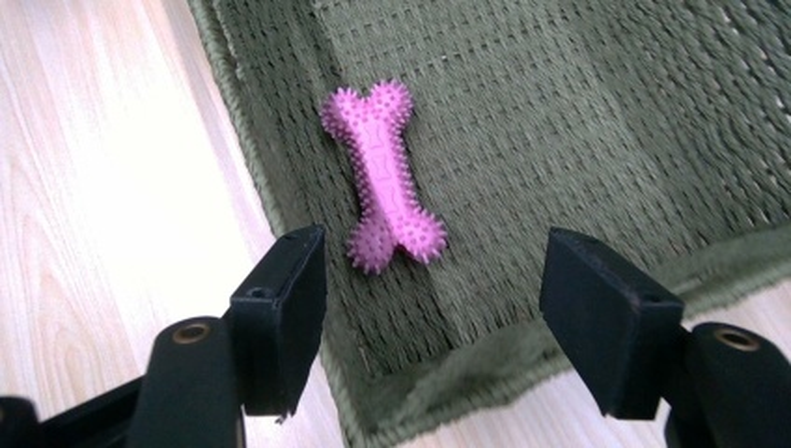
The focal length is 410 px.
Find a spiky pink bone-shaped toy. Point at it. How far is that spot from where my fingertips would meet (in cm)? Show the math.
Where the fingertips would meet: at (426, 247), depth ≈ 11.2 cm
Spiky pink bone-shaped toy: at (385, 178), depth ≈ 23.8 cm
Ahead = object depth - fingertip depth = 23.8 - 11.2 = 12.6 cm
Right of the fingertips ≈ -1.4 cm
Down from the fingertips ≈ -3.3 cm
Distance = √(ahead² + right² + down²) = √(12.6² + (-1.4)² + (-3.3)²) = 13.1 cm
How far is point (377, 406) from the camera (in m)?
0.16
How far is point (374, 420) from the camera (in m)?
0.14
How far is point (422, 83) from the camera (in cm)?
28.3
